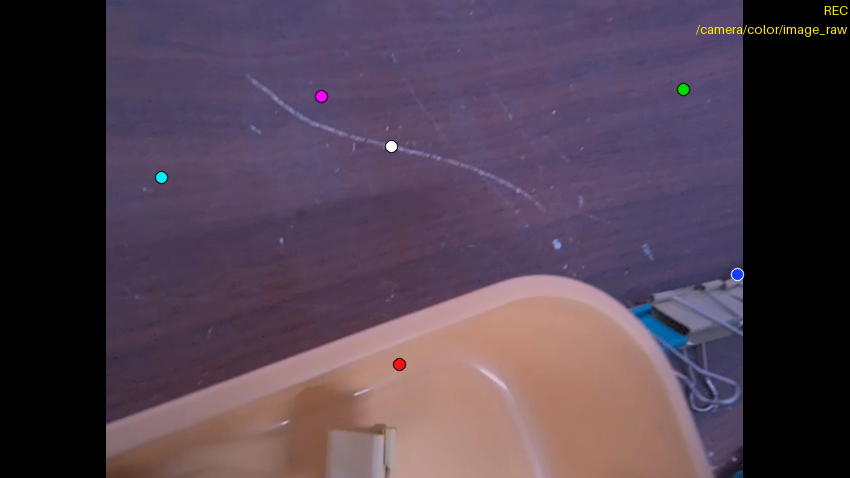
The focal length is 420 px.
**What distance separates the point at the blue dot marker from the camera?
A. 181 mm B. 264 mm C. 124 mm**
B

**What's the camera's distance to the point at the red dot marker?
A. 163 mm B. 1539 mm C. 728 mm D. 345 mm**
A

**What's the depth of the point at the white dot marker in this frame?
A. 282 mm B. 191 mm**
B

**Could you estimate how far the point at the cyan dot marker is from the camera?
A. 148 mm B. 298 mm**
A

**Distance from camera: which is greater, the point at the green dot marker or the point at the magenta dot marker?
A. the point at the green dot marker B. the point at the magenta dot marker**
A

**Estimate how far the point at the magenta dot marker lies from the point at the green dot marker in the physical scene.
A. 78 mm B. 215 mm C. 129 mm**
B

